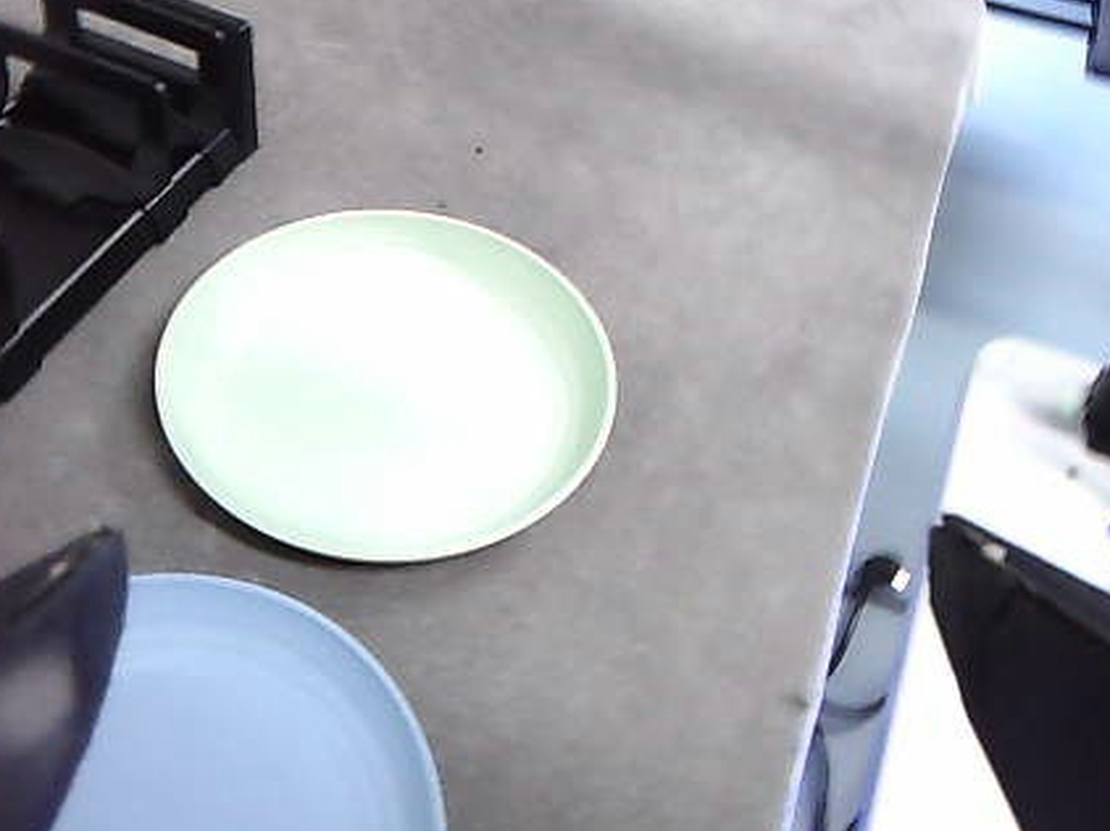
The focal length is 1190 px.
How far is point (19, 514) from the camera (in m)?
0.481
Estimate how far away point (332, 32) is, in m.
0.726
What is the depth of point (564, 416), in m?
0.547
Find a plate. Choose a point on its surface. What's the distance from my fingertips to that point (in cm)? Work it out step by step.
Where the fingertips would meet: at (529, 560), depth ≈ 13.3 cm
Plate: at (385, 385), depth ≈ 54.5 cm
Ahead = object depth − fingertip depth = 54.5 − 13.3 = 41.2 cm
Right of the fingertips ≈ -6.6 cm
Down from the fingertips ≈ 0.3 cm
Straight-line distance = √(ahead² + right² + down²) = √(41.2² + (-6.6)² + 0.3²) = 41.7 cm
